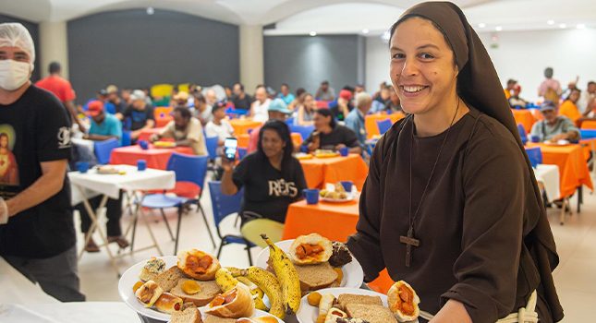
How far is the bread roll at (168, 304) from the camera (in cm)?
117.8
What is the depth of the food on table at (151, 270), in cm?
133.7
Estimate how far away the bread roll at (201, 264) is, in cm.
130.8
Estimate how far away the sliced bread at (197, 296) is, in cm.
124.1
